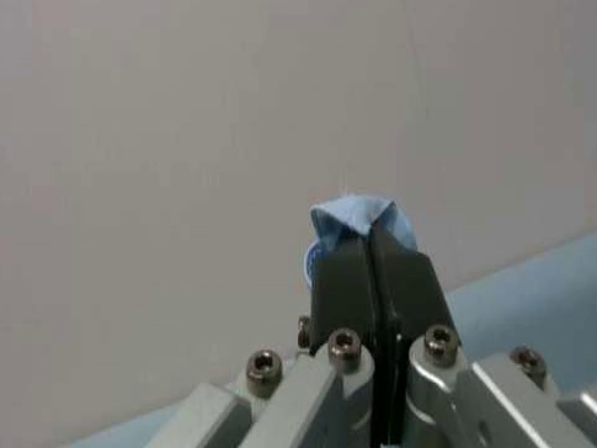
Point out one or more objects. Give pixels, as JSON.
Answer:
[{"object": "pinched blue cloth", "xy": [352, 217]}]

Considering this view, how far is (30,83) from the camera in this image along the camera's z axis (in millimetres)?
616

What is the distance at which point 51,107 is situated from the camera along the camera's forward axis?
0.615 metres

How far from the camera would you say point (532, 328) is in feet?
1.779

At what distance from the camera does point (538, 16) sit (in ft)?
1.939

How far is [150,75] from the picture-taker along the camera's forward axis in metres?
0.609

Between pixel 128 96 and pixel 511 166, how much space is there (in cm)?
59.2

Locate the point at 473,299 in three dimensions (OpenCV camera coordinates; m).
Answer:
(0.261, 0.084, 0.572)

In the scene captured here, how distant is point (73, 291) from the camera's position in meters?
0.620

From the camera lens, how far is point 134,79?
24.03 inches

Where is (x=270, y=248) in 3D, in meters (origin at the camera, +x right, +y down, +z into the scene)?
(-0.042, 0.028, 0.608)

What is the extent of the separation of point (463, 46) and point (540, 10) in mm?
126

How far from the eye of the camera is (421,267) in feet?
0.410

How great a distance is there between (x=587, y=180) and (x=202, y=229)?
1.992 ft

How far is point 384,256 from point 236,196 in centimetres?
49.5
